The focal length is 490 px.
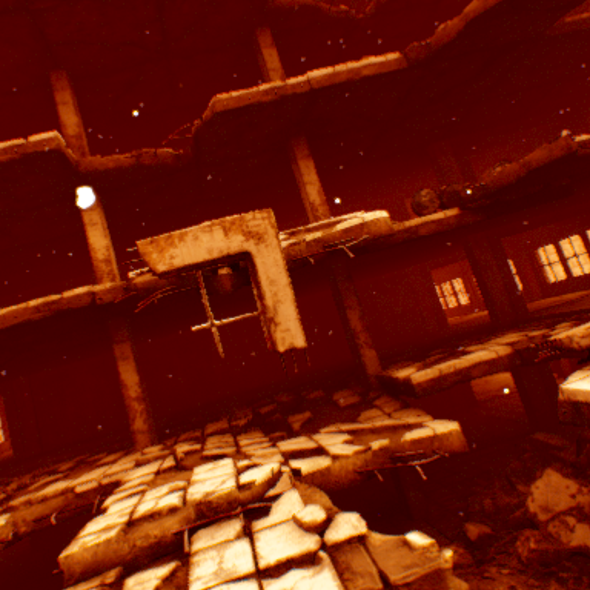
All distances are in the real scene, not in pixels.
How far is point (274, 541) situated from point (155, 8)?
405 inches

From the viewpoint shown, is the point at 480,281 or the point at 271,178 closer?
the point at 271,178

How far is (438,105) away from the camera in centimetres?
1223

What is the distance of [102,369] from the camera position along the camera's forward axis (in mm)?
17417

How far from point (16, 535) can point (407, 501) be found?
7.30m

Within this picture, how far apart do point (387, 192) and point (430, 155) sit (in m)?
4.36

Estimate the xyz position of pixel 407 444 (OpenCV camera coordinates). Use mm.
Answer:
(1550, 2056, 7206)

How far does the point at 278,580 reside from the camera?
3.78 metres

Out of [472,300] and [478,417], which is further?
[472,300]

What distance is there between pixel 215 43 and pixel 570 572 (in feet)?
40.3

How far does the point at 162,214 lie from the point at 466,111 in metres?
8.81

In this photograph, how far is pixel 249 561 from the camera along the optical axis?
408 cm

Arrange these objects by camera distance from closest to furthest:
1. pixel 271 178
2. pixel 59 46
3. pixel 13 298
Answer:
pixel 59 46
pixel 271 178
pixel 13 298

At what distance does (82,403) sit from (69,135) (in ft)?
33.3

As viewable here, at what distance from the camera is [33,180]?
9552mm

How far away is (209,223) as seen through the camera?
5.74 m

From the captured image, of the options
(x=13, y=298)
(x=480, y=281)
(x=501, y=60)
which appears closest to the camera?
(x=501, y=60)

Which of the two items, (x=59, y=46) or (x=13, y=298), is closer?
(x=59, y=46)

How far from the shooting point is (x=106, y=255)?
10.4 metres

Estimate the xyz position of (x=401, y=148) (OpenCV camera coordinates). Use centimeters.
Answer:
(312, -440, 1450)

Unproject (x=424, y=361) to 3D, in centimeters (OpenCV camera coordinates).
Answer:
(265, 133, 1057)

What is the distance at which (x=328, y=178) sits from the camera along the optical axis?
15.3m

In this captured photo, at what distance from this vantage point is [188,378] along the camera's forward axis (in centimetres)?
1782
